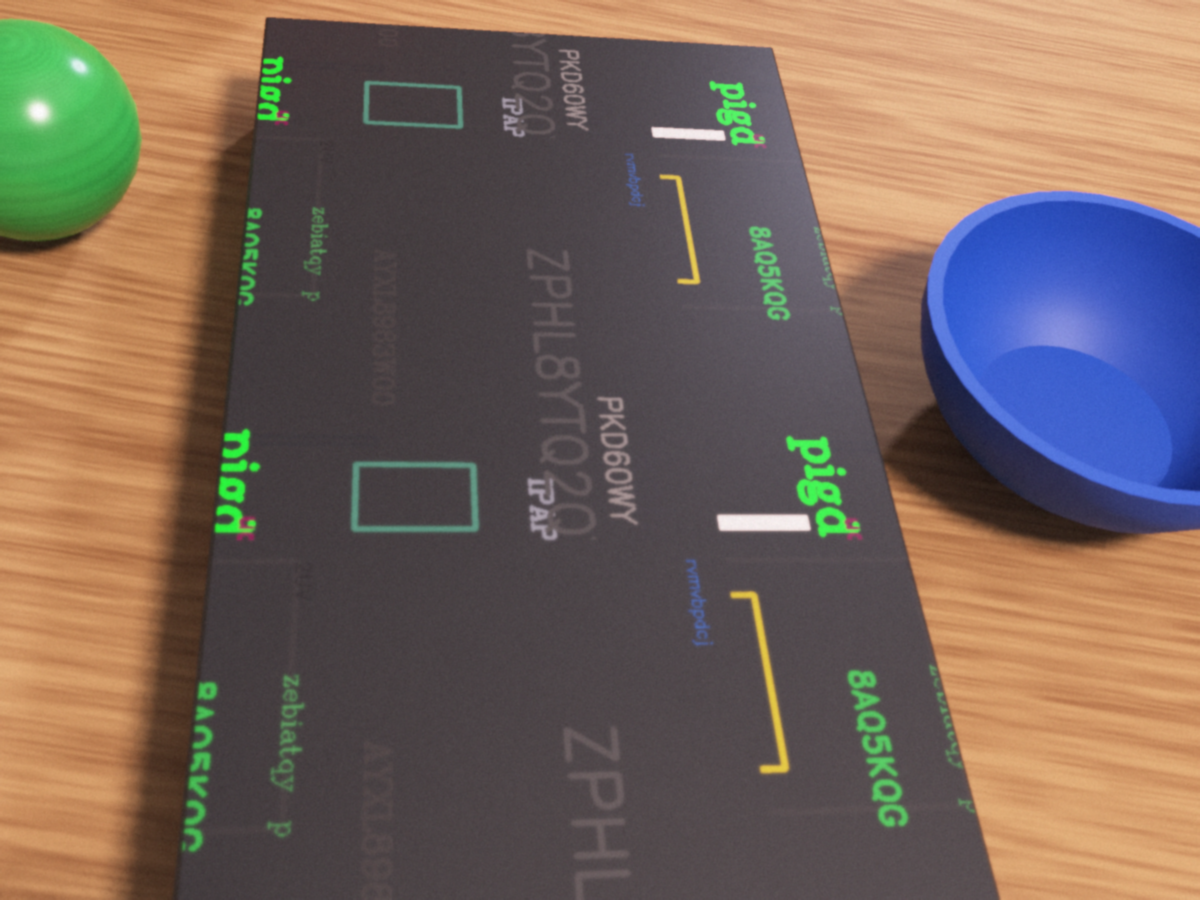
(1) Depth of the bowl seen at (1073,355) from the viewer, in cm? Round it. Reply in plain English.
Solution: Its depth is about 29 centimetres.
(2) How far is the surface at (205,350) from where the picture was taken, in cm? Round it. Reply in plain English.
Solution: I'd say 26 centimetres.
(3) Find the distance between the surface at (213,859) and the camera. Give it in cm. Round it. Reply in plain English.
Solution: The camera is 18 centimetres from the surface at (213,859).
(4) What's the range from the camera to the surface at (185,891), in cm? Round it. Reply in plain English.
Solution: Its depth is about 17 centimetres.
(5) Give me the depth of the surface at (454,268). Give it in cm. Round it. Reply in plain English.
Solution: Approximately 25 centimetres.
